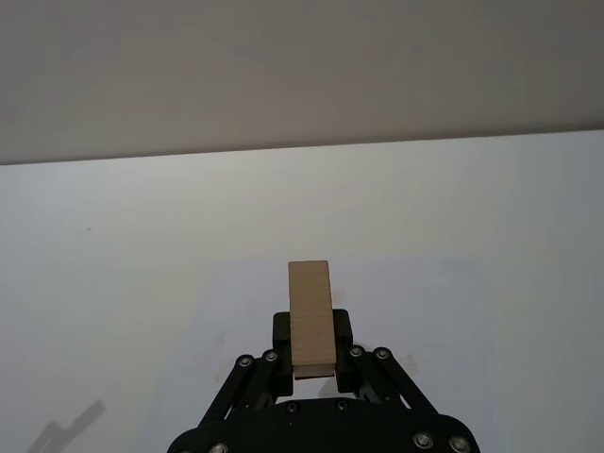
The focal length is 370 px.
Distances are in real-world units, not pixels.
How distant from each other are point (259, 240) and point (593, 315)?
248 millimetres

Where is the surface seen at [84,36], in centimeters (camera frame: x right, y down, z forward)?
(-23.9, -21.1, 40.8)

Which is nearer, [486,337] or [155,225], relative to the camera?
[486,337]

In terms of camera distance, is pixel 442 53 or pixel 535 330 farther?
pixel 442 53

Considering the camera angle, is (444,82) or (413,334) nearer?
(413,334)

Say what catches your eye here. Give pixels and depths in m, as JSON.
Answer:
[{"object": "stamp", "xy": [310, 311], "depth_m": 0.161}]

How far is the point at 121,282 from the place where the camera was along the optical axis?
346 mm

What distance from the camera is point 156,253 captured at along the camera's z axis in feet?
1.189

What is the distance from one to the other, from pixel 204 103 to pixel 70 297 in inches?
9.82

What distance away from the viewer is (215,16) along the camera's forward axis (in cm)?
35.1

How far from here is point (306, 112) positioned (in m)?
0.401

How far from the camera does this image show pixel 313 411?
0.118 m

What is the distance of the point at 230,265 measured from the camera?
12.77 inches

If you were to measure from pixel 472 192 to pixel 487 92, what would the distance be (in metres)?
0.097

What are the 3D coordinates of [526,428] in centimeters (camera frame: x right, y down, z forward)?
(11.9, 10.6, 19.3)

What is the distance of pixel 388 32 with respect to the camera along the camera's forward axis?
1.046ft

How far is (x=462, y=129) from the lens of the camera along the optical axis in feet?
1.199

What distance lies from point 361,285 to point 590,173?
207mm
